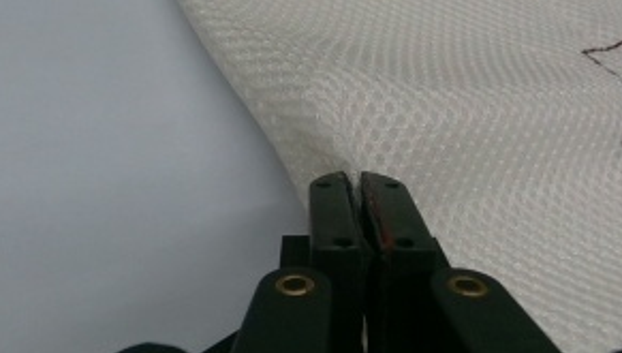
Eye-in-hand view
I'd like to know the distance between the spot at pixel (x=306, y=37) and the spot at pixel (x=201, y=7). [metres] 0.038m
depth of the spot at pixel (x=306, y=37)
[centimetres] 16.3cm
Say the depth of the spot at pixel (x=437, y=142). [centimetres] 13.8cm
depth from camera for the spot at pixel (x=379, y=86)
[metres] 0.145m
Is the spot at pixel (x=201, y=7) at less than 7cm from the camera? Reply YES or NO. NO
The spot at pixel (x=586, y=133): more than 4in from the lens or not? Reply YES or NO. YES
